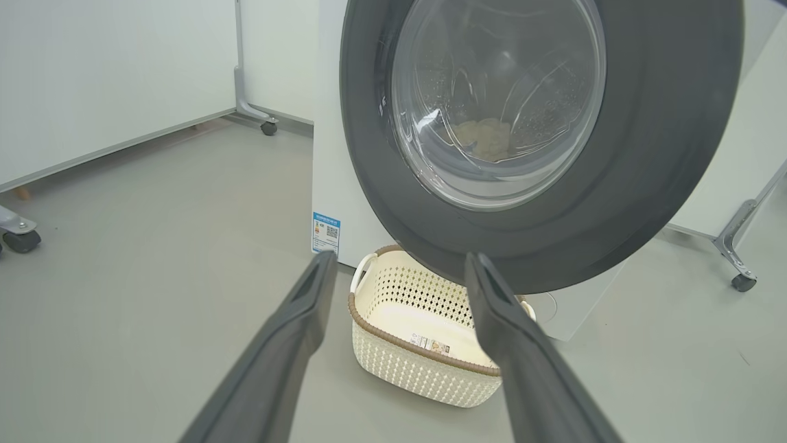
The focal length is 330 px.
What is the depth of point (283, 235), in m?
0.878
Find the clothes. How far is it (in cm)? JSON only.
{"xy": [484, 138], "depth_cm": 56.0}
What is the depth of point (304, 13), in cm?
122.3
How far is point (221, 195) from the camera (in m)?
0.994
